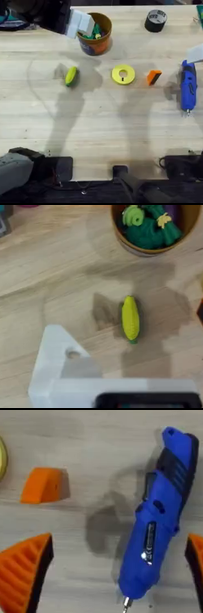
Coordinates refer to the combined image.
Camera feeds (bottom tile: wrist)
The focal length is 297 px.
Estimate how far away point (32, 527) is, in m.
0.390
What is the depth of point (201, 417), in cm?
36.3
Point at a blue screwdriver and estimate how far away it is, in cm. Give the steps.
Location: (160, 527)
Opposite edges: (129, 608), (184, 433)
Apparent size = √((184 - 129)² + (608 - 433)²) = 183 px
True size ≈ 22.6 cm
Depth = focal length × true size / apparent size = 297 × 22.6 / 183 = 36.7 cm
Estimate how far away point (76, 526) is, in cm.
38.7
